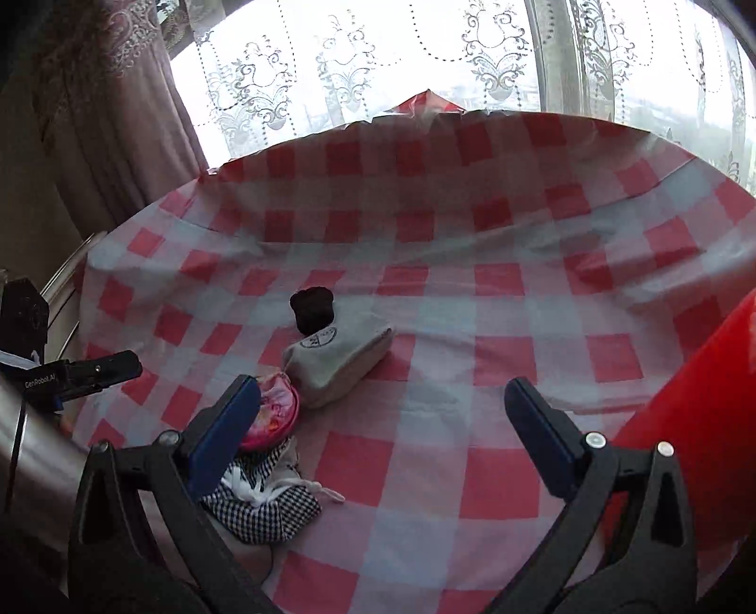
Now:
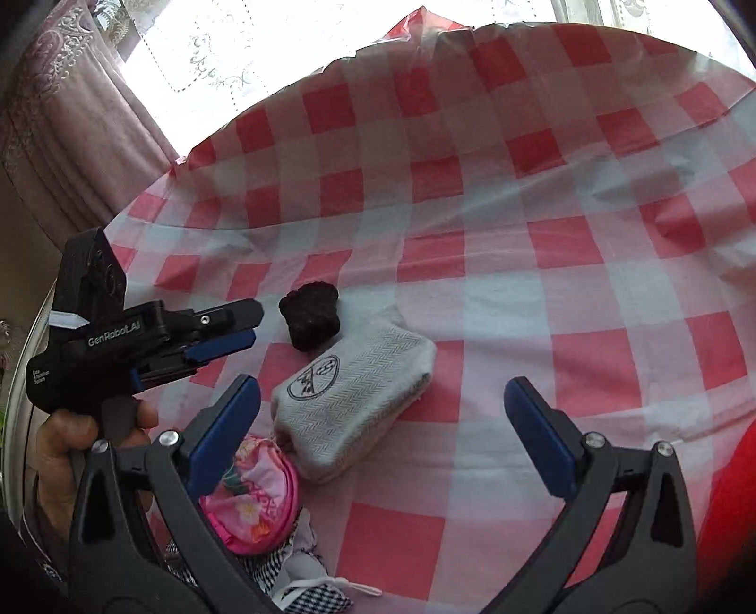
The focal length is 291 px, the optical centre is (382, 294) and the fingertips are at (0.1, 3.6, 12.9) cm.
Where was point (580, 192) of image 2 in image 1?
[519, 246]
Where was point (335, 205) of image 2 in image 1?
[336, 235]
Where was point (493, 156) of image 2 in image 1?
[459, 214]
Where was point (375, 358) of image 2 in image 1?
[360, 331]
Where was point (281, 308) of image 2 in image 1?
[291, 301]
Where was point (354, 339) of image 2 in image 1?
[346, 322]
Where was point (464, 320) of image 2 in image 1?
[419, 322]
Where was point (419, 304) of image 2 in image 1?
[389, 310]
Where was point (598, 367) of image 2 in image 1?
[507, 358]
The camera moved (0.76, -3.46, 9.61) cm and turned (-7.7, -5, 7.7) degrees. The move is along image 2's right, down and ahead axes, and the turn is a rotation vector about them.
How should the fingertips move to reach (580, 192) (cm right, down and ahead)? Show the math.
Match in image 1: (519, 246)
Lens distortion: too large to triangulate
Depth by eye ≈ 20.4 cm
Right of the camera ≈ 17.8 cm
Down from the camera ≈ -9.1 cm
From the fingertips = (right, down, depth) - fingertips = (17.8, -9.1, 20.4) - (0.1, 3.6, 12.9) = (17.7, -12.7, 7.5) cm
If I closed now, would that point be between the fingertips? no
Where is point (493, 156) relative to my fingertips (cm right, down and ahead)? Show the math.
Match in image 1: (459, 214)
Lens distortion: too large to triangulate
Depth by eye ≈ 26.1 cm
Right of the camera ≈ 11.4 cm
Down from the camera ≈ -14.2 cm
From the fingertips = (right, down, depth) - fingertips = (11.4, -14.2, 26.1) - (0.1, 3.6, 12.9) = (11.3, -17.8, 13.2) cm
If I closed now, would that point be between the fingertips? no
